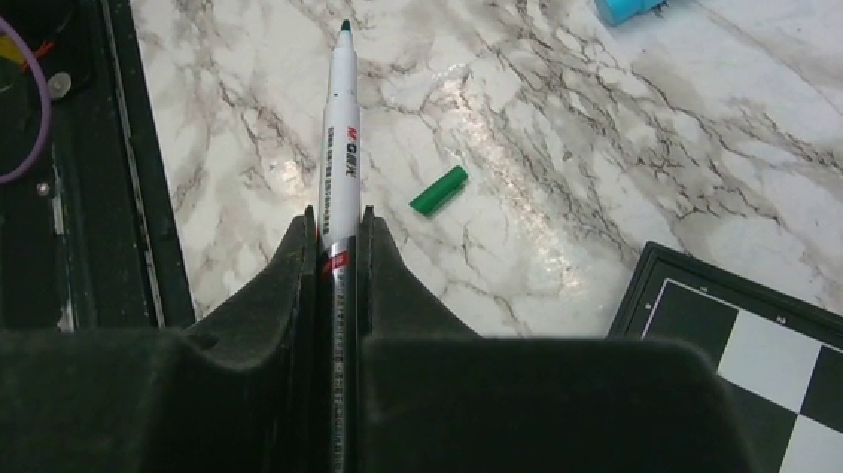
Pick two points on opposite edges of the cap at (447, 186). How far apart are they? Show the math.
Physical size ~ 4.0 cm
Edge pixels: (417, 210), (465, 172)
Apparent size = sqrt((465 - 417)**2 + (210 - 172)**2) = 61 px
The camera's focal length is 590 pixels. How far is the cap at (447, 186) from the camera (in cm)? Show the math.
Distance = focal length * physical size / apparent size = 590 * 4.0 / 61 = 38.7 cm
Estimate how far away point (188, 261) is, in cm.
42.7
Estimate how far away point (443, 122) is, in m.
0.41
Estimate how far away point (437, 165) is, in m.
0.40
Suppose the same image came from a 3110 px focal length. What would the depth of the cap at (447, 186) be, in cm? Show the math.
Distance = focal length * physical size / apparent size = 3110 * 4.0 / 61 = 203.9 cm
